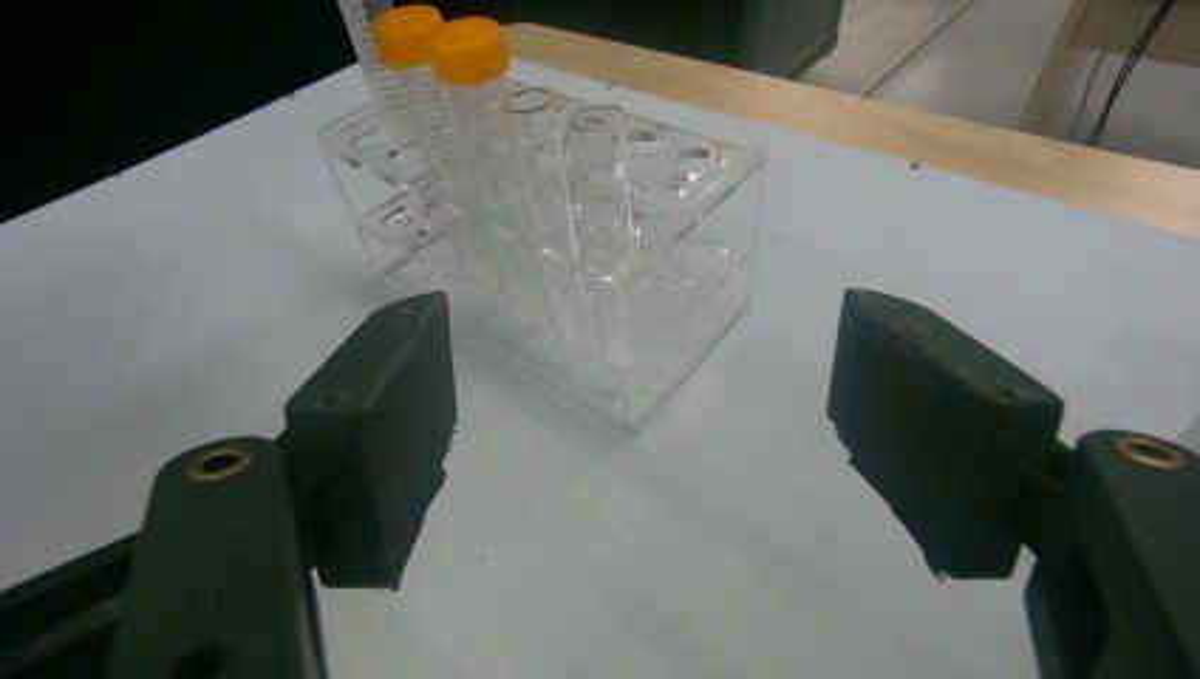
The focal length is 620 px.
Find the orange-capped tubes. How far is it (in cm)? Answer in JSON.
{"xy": [440, 57], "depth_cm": 16.6}
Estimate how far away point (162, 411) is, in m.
0.243
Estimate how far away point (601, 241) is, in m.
0.183
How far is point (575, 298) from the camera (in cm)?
19.8
